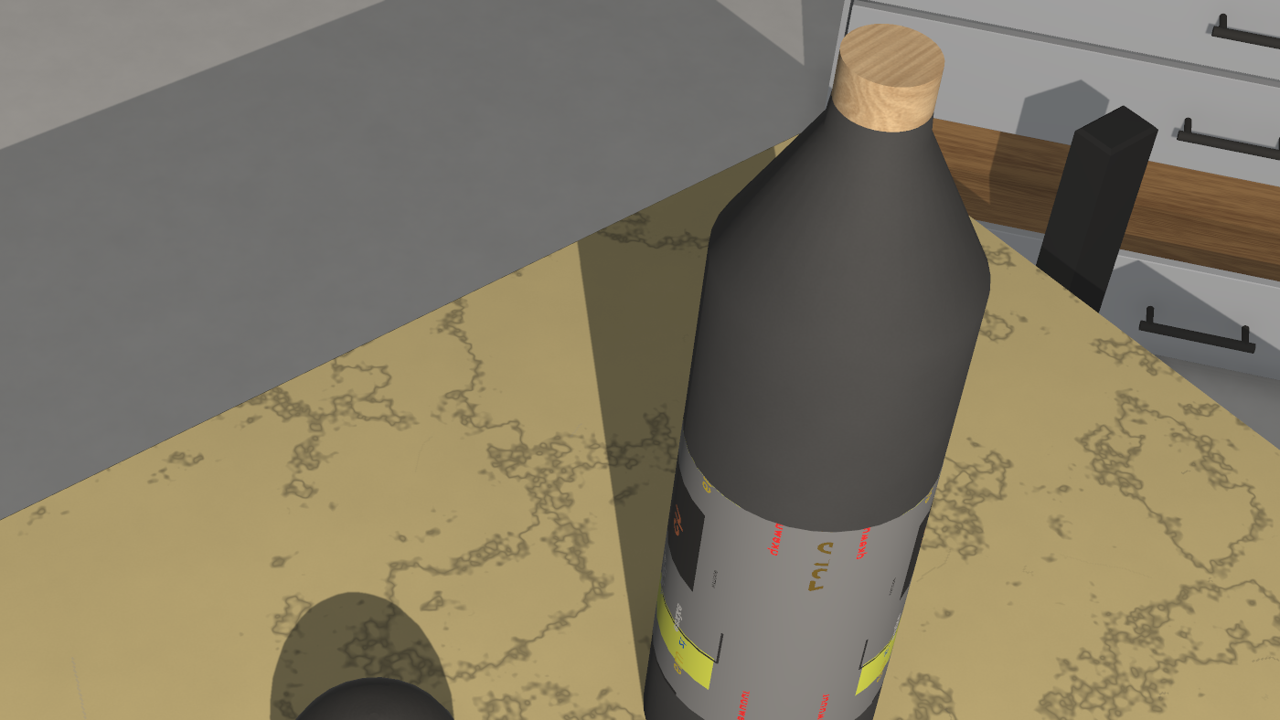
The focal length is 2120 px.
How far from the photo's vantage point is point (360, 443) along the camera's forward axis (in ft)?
2.953

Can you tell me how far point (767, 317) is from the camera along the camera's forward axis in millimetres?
630

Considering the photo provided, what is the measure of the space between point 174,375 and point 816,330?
1.664 metres

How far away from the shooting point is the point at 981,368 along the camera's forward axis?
0.965 m

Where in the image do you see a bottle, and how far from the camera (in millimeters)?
(818, 405), 641 millimeters

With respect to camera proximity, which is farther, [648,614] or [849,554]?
[648,614]

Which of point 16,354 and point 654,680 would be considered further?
point 16,354

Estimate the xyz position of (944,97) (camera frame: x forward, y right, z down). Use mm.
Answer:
(2360, 339, -292)

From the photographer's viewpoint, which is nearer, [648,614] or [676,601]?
[676,601]

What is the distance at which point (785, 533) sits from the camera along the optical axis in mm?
683

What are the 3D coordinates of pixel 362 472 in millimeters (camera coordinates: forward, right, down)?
(888, -116, 47)

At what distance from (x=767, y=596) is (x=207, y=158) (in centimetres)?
185.3

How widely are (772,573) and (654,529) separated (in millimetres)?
186

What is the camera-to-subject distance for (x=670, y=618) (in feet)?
2.474

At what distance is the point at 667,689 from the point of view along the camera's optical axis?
30.55 inches

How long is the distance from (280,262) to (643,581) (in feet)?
5.058

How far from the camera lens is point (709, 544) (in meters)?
0.707

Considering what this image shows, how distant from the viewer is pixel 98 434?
7.000 feet
